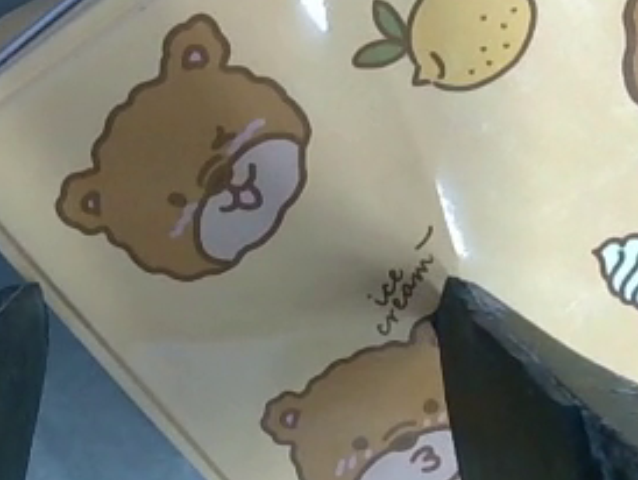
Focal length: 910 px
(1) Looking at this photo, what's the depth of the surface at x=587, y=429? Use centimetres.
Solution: 9.1 centimetres
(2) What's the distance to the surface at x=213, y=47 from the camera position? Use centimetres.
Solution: 12.5 centimetres
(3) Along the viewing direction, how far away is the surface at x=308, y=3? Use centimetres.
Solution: 12.4 centimetres
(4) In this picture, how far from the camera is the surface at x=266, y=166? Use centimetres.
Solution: 13.4 centimetres
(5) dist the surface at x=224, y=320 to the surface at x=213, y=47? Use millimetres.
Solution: 44 millimetres
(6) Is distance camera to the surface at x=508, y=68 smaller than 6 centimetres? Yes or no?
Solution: no
